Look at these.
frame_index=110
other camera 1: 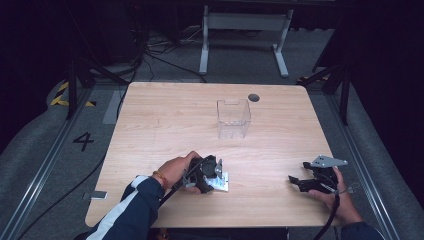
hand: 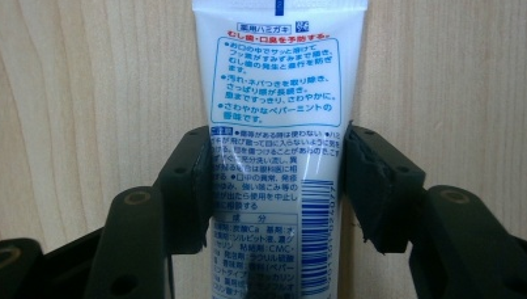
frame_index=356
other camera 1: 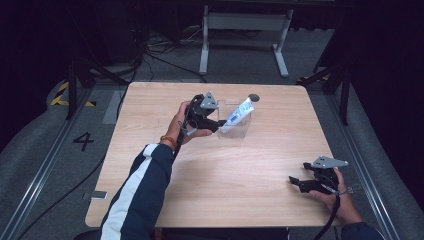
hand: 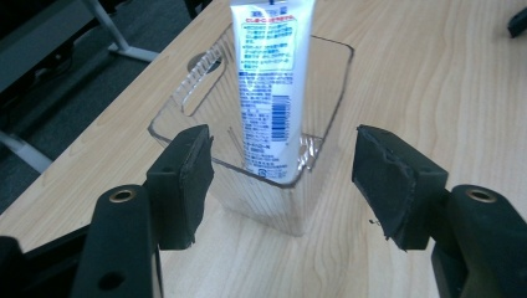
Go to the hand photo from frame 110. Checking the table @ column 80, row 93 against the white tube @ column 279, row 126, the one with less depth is the white tube.
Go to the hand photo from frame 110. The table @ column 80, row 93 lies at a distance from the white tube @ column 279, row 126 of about 8.9 cm.
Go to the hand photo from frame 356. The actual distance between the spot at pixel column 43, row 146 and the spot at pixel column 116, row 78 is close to 48.5 cm.
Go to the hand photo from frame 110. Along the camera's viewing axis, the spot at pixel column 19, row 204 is 12.1 cm out.
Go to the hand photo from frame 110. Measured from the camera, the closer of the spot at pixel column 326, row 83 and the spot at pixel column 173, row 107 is the spot at pixel column 326, row 83.
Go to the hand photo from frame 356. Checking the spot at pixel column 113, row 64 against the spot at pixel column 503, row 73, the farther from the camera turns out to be the spot at pixel column 113, row 64.
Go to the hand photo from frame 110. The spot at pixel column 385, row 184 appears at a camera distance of 7.2 cm.
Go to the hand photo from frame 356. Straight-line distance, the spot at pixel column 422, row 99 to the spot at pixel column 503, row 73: 8.3 cm.
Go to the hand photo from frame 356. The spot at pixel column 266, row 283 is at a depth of 20.3 cm.
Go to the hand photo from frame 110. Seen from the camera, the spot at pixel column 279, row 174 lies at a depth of 8.6 cm.
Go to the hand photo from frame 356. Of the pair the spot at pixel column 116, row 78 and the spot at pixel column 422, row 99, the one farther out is the spot at pixel column 116, row 78.
